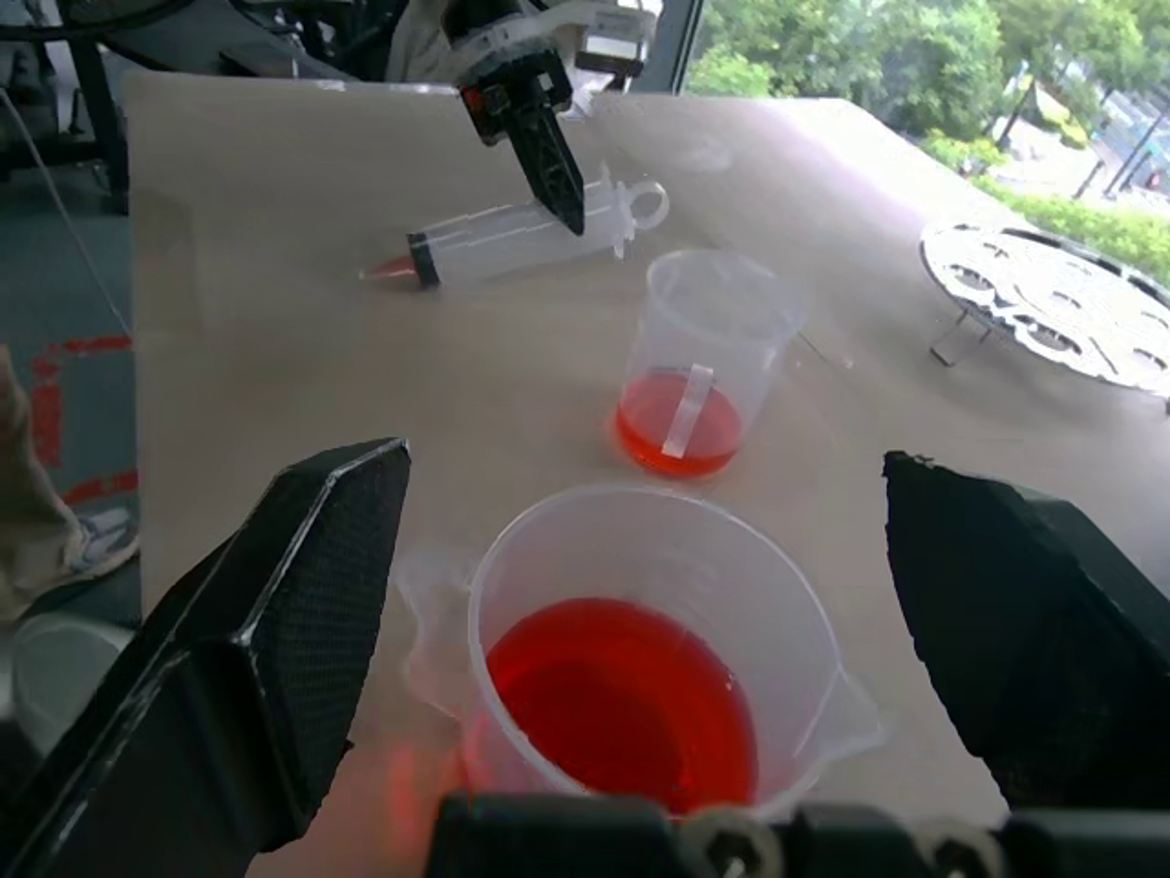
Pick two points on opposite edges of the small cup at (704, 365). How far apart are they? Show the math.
True size ≈ 6.1 cm
Edge pixels: (635, 349), (770, 380)
Size in pixels = sqrt((770 - 635)^2 + (380 - 349)^2) = 139 px
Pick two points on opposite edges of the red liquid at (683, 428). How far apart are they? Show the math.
True size ≈ 5.8 cm
Edge pixels: (620, 402), (735, 450)
Size in pixels = sqrt((735 - 620)^2 + (450 - 402)^2) = 125 px
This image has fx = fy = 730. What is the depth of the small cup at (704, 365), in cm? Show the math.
Distance = focal length * true size / size in pixels = 730 * 6.1 / 139 = 32.0 cm
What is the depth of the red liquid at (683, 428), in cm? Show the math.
Distance = focal length * true size / size in pixels = 730 * 5.8 / 125 = 33.9 cm
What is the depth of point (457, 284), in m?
0.42
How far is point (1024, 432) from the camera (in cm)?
40.9
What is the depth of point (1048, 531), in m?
0.07
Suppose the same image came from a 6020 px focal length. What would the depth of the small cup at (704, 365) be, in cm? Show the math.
Distance = focal length * true size / size in pixels = 6020 * 6.1 / 139 = 264.2 cm
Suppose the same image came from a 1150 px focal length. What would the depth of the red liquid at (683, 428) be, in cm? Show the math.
Distance = focal length * true size / size in pixels = 1150 * 5.8 / 125 = 53.4 cm
